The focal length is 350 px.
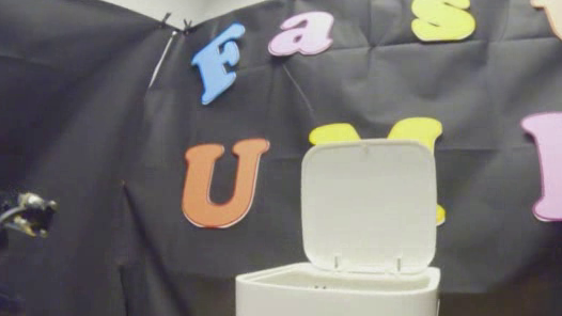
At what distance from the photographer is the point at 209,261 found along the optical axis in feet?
3.139

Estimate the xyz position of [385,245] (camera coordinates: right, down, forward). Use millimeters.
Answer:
(138, 130, 425)

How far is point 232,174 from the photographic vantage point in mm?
1020

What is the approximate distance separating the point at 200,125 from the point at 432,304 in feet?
3.428

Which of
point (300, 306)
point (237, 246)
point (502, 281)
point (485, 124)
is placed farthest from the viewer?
point (237, 246)

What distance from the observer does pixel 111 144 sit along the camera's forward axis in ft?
3.737

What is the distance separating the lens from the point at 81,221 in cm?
98.8

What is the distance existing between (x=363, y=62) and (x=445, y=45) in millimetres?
241

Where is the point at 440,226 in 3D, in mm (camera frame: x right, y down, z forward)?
(361, 171, 698)

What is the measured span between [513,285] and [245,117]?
3.029 feet

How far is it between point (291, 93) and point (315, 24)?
326mm

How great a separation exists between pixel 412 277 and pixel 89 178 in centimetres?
107.0

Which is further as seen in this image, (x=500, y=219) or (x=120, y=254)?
(x=120, y=254)

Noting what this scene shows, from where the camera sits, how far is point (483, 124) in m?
0.725

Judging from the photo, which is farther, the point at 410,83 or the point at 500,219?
the point at 410,83

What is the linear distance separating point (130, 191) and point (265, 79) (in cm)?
63.2

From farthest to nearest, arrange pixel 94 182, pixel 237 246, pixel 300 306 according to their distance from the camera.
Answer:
pixel 94 182, pixel 237 246, pixel 300 306

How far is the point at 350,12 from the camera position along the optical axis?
1069 millimetres

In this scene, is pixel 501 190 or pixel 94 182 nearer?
pixel 501 190

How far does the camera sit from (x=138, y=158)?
119.1 centimetres

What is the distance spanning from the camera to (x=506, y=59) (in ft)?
2.447

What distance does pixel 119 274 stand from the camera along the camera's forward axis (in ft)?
3.432

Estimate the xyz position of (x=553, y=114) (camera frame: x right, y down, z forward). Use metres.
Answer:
(0.625, -0.162, 0.623)
